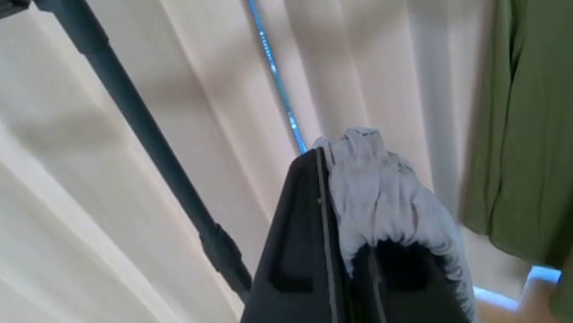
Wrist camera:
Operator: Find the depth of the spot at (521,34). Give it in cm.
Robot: 46.8 cm.
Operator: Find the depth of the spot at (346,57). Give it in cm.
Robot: 54.0 cm.
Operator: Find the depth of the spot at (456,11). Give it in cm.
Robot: 52.0 cm.
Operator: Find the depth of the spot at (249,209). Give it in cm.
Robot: 80.5 cm.
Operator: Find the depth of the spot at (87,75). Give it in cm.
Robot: 55.8 cm.
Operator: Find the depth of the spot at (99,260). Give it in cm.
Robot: 82.1 cm.
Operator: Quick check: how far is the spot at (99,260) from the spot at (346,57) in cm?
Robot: 61.6 cm.
